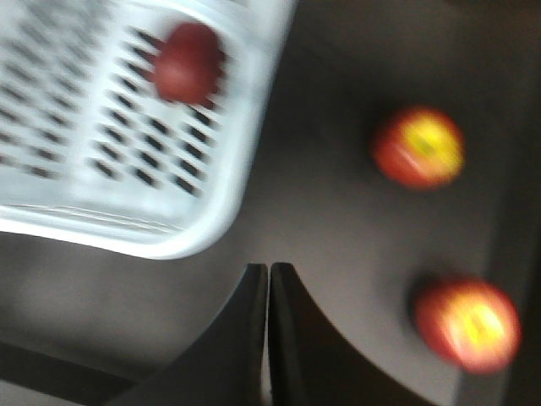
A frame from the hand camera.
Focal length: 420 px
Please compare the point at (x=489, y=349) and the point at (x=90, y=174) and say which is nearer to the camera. The point at (x=489, y=349).
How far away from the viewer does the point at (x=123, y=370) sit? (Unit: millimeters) About 398 millimetres.
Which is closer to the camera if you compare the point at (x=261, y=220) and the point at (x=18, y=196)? The point at (x=18, y=196).
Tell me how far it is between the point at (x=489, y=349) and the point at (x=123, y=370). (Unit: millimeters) About 323 millimetres.
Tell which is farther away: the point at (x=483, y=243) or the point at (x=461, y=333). The point at (x=483, y=243).
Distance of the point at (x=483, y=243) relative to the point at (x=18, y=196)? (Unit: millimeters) About 425 millimetres.
